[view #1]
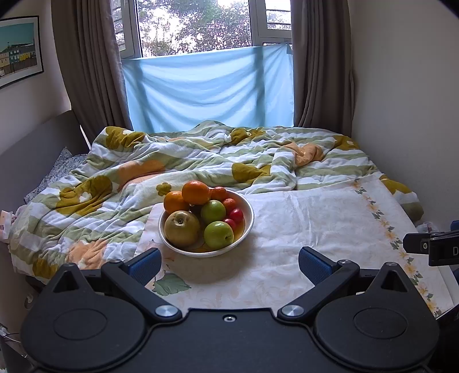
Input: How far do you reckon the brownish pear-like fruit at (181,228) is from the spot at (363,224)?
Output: 39.1cm
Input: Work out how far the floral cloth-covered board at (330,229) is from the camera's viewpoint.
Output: 41.5cm
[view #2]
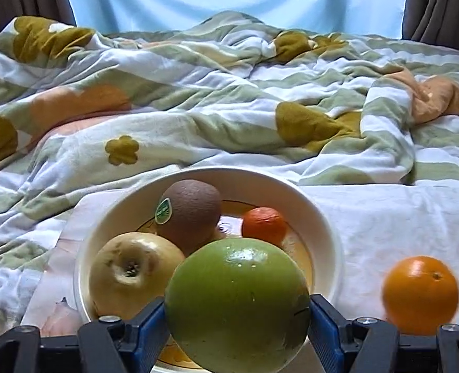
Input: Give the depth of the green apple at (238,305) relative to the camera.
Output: 11.5cm
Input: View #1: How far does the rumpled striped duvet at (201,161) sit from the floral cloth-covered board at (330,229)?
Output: 74.5cm
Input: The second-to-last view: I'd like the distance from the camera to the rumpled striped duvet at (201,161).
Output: 102.1cm
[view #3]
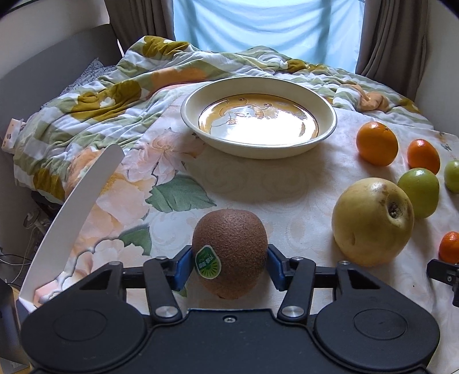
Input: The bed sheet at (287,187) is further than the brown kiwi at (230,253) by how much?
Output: 8.6cm
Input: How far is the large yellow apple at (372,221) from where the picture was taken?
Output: 11.9cm
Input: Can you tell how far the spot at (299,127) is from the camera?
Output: 25.7cm
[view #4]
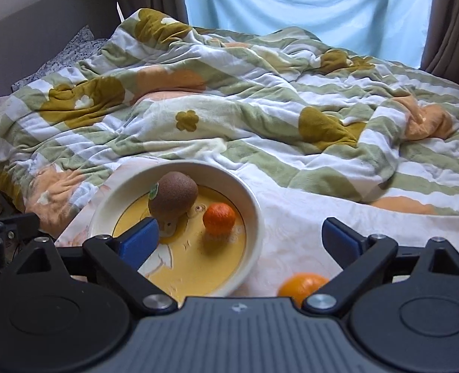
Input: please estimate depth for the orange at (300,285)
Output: 22.8cm
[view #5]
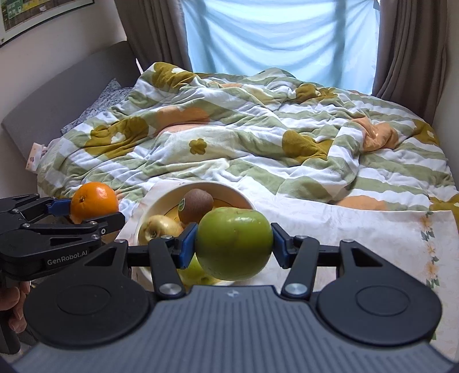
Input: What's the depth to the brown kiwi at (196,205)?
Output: 32.3cm
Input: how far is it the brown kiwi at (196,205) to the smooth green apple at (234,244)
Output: 22.2cm
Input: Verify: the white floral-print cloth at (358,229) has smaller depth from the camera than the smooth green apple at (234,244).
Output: no
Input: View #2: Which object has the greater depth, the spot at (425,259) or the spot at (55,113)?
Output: the spot at (55,113)
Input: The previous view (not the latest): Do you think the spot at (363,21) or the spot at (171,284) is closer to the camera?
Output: the spot at (171,284)
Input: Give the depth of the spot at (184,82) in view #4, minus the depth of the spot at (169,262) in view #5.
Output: 75.7cm
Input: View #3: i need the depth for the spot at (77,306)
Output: 5.3cm
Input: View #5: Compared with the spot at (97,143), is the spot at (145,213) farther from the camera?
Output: no
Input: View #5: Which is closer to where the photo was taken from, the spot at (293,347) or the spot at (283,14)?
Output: the spot at (293,347)
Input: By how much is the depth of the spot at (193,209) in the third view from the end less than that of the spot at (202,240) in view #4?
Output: 11.6cm
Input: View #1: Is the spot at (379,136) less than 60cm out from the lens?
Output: no
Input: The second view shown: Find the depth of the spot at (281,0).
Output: 135.1cm
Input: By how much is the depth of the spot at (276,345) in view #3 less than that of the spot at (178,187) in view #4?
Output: 26.4cm
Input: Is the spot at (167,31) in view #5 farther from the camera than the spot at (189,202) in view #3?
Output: yes
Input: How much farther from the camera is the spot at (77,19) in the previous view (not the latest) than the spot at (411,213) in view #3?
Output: 95.3cm
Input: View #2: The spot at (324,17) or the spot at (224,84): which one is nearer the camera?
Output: the spot at (224,84)
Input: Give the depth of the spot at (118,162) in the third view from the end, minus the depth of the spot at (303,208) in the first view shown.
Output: -25.1cm
